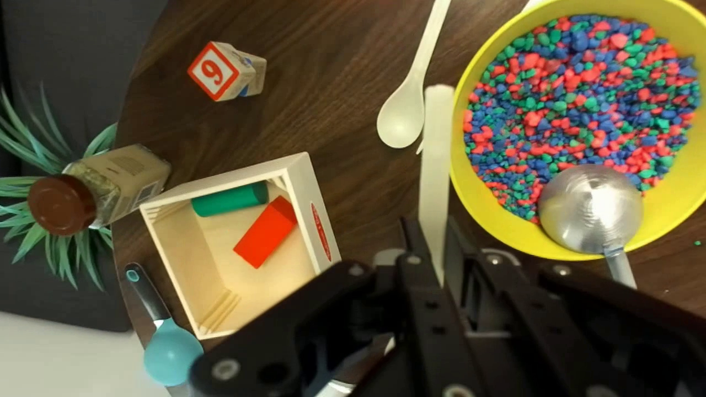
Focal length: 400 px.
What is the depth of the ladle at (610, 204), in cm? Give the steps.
Real span ≈ 5.9 cm
Edges: (580, 252), (627, 178)
Span in pixels = sqrt((627 - 580)^2 + (252 - 178)^2) = 88 px
Distance from the camera = focal length * real span / span in pixels = 400 * 5.9 / 88 = 26.8 cm
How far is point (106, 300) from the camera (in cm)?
103.1
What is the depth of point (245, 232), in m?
0.35
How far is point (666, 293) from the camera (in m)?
0.35
